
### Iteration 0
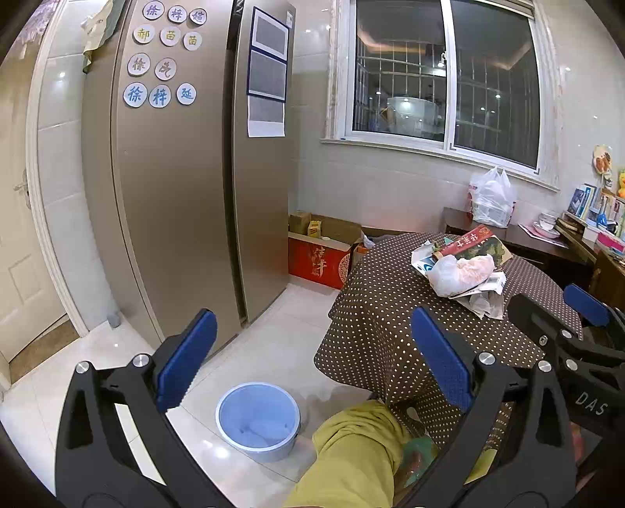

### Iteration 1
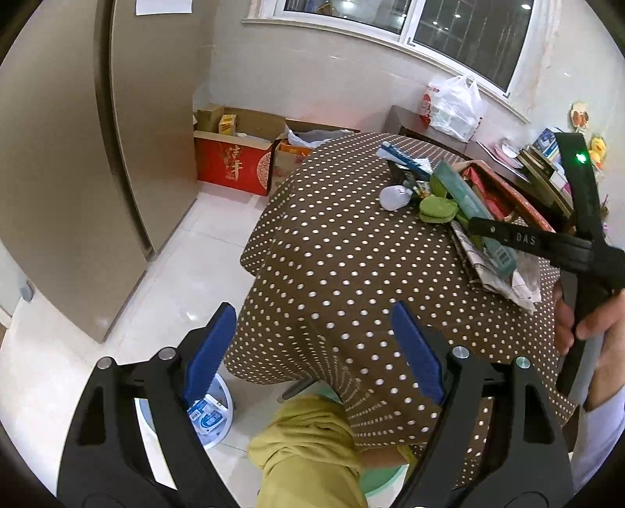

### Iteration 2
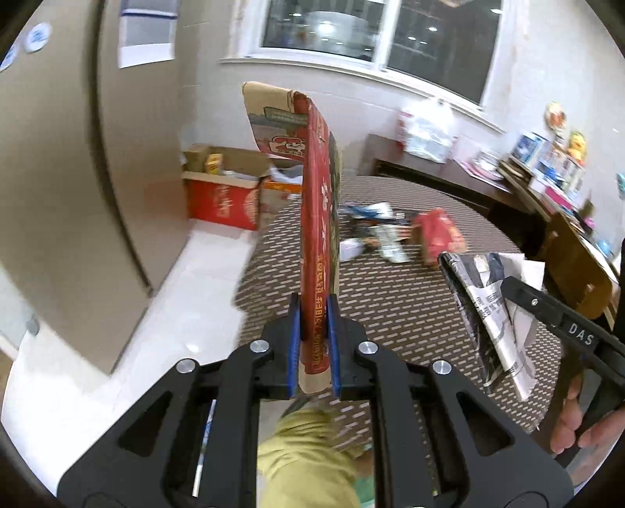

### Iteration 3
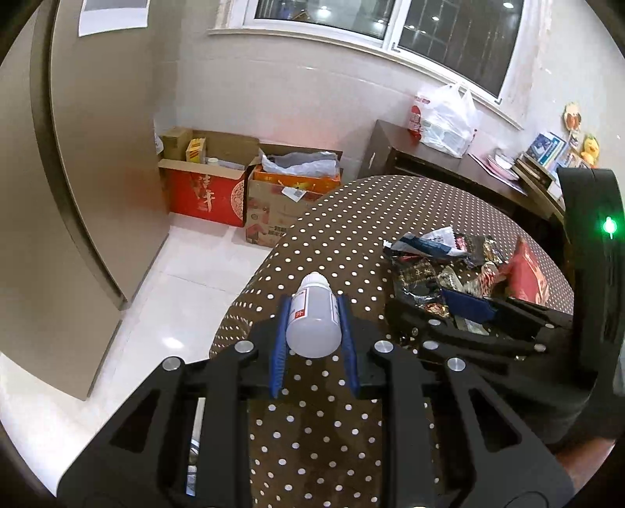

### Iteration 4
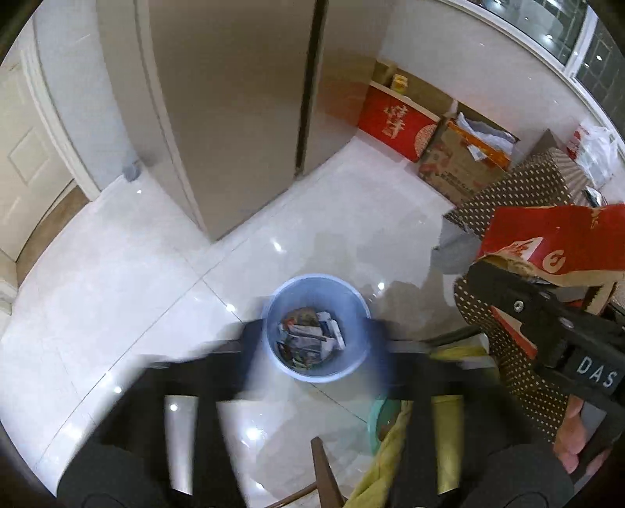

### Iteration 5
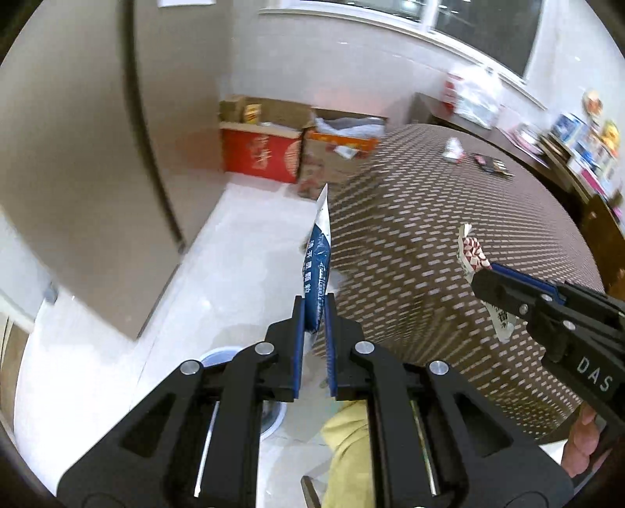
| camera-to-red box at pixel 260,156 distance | 47.4 inches |
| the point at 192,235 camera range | 37.2 inches |
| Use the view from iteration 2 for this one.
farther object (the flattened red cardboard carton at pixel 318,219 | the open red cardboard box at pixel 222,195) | the open red cardboard box |
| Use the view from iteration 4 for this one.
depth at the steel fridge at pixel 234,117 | 20.0 inches |
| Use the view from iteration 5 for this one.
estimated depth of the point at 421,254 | 7.5 inches |
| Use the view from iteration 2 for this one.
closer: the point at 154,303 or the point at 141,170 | the point at 141,170 |
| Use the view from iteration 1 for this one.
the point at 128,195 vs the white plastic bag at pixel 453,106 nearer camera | the point at 128,195 |
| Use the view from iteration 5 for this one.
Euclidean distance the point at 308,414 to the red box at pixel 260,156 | 46.5 inches |
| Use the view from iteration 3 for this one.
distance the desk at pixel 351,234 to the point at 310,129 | 37.7 inches |
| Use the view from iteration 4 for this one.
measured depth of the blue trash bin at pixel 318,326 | 25.5 inches |
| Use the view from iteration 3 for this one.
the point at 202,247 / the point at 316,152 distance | 26.1 inches |
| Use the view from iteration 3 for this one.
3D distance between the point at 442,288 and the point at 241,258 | 38.7 inches |
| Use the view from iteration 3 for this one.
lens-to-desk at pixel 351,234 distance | 8.8 inches |
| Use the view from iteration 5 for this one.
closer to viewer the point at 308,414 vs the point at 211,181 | the point at 308,414 |
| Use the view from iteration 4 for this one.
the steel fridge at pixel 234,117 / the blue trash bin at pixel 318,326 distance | 23.3 inches |
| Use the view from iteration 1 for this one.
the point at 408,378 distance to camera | 5.1 inches |
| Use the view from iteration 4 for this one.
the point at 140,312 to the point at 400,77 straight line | 61.7 inches |
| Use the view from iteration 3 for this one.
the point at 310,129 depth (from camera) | 40.6 inches |
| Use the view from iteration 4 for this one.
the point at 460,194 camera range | 40.9 inches |
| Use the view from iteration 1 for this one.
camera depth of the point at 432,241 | 9.0 inches |
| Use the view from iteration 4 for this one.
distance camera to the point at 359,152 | 46.4 inches |
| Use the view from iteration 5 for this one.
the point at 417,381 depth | 2.6 inches |
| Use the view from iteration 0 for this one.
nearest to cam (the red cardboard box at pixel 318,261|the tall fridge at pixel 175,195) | the tall fridge |
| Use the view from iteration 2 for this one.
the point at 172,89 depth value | 27.0 inches |
